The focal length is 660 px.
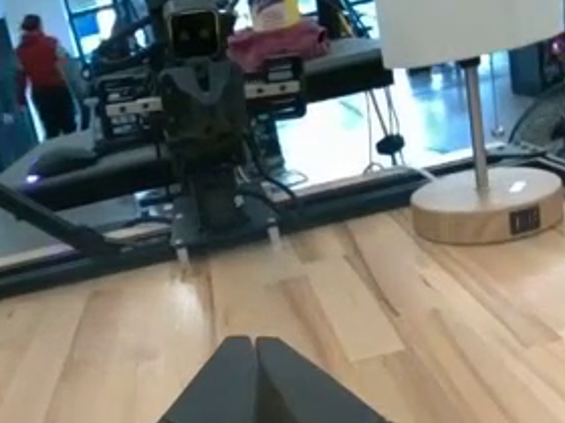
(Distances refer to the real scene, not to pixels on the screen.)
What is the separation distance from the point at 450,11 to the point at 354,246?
0.242m

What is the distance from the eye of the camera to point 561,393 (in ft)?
1.329

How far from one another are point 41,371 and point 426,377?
32.5cm

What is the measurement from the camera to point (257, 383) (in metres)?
0.085

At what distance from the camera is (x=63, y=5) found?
5.101 metres

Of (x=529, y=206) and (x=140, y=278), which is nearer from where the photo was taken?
(x=529, y=206)

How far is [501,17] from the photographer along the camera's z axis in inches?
22.74

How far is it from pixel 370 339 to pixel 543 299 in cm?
13.3

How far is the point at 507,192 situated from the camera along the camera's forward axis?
0.665 m

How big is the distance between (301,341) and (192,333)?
0.106 metres

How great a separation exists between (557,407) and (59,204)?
0.854m

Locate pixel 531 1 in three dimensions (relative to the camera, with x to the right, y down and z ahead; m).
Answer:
(0.200, -0.171, 0.580)

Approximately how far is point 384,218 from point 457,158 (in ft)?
0.573

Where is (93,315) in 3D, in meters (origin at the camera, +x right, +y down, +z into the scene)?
(-0.194, 0.106, 0.648)

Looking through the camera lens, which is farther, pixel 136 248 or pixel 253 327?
pixel 136 248

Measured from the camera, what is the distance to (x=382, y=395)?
1.422 feet

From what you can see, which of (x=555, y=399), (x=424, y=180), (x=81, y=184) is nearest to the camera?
(x=555, y=399)

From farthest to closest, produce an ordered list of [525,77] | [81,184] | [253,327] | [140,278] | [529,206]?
[525,77] > [81,184] > [140,278] > [529,206] > [253,327]

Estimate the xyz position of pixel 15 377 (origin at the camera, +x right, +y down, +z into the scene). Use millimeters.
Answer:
(-237, 148, 548)

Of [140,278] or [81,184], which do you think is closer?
[140,278]

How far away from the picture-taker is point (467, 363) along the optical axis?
45.1 cm

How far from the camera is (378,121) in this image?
4.938 ft

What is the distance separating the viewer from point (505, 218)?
63.2 centimetres
